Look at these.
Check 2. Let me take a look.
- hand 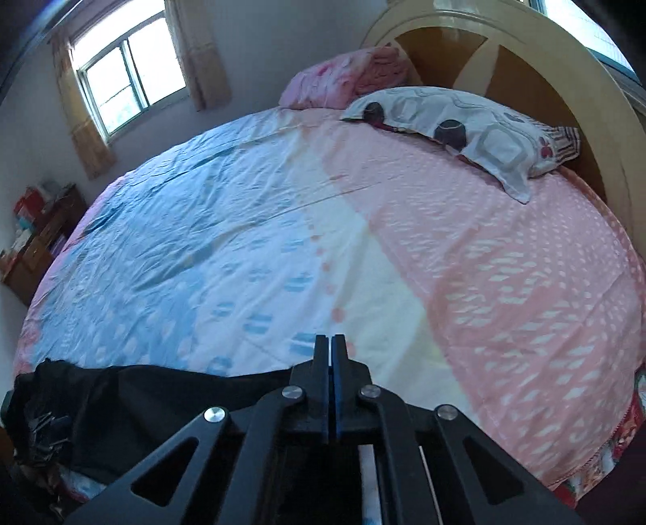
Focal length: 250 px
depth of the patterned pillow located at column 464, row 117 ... 0.366 m
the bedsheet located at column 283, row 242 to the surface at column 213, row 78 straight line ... 2.114 m
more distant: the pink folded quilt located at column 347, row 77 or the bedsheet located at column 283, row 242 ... the pink folded quilt
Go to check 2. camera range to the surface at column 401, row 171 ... 0.414 m
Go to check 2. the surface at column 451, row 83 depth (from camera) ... 0.637 m
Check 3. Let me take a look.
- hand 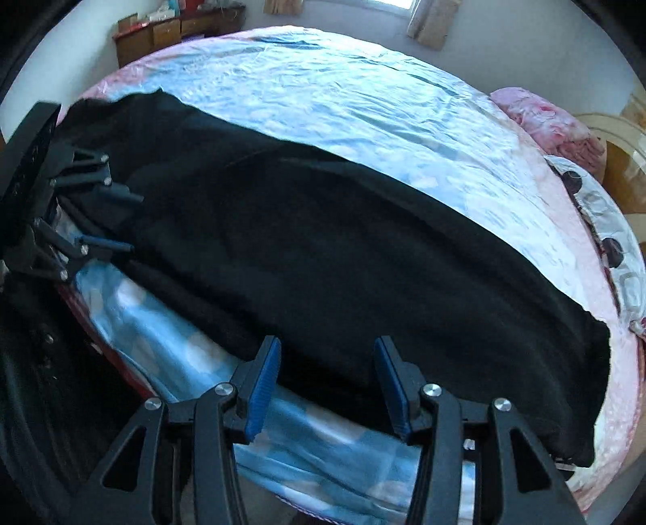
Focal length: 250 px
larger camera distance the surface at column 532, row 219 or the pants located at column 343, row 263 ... the surface at column 532, row 219
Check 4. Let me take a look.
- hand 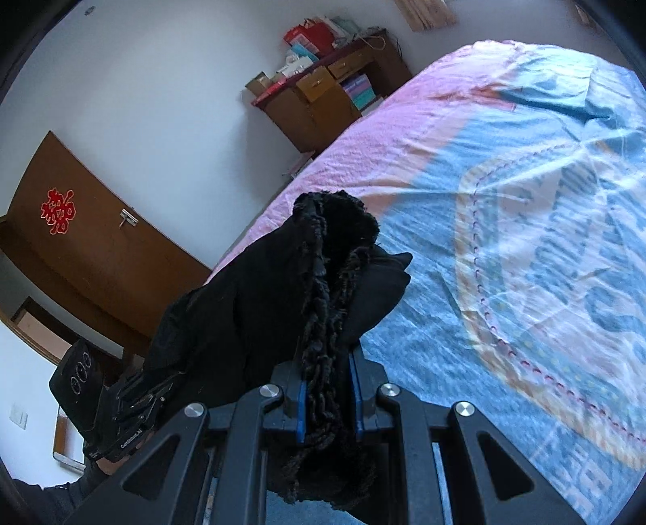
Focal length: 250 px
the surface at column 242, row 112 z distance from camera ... 1.572 m
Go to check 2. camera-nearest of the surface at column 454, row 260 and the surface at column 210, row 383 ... the surface at column 210, row 383
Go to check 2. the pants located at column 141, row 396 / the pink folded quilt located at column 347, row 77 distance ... 1.100 m
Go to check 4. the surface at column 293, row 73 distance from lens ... 1.223 m
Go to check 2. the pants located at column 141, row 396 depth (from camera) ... 0.180 m
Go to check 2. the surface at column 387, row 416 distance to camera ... 0.066 m
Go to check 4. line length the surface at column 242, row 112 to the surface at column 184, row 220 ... 0.985 m
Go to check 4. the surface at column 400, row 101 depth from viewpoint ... 0.444 m
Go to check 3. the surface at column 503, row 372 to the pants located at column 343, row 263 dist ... 0.121 m
